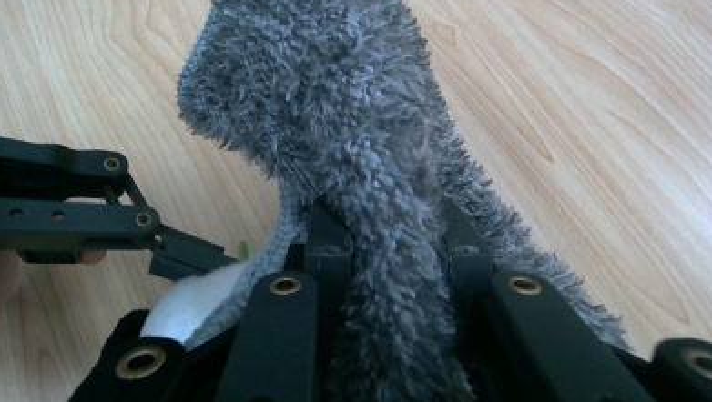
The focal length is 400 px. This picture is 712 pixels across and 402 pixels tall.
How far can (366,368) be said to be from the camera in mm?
76

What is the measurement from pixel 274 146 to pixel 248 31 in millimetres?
29

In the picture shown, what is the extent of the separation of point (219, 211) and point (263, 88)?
0.447 ft

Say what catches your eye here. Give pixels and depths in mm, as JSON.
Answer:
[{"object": "hat", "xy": [346, 137], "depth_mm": 87}]

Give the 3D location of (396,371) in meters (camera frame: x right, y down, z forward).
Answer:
(0.007, 0.032, 0.074)

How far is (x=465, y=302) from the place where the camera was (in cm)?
7.8

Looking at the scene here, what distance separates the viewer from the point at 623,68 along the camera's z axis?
234 millimetres

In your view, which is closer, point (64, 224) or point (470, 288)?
point (470, 288)

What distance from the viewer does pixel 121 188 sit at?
0.146m

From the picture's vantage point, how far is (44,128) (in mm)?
240

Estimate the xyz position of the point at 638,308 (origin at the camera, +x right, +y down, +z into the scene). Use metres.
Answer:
(0.136, 0.052, 0.192)

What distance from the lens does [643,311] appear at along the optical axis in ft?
0.629

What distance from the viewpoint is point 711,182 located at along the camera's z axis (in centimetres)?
21.0

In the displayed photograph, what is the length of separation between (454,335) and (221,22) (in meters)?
0.093

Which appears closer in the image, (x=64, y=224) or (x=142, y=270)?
(x=64, y=224)

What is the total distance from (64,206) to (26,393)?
0.447ft

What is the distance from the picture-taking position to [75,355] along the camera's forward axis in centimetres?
19.7

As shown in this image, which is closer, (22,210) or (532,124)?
(22,210)
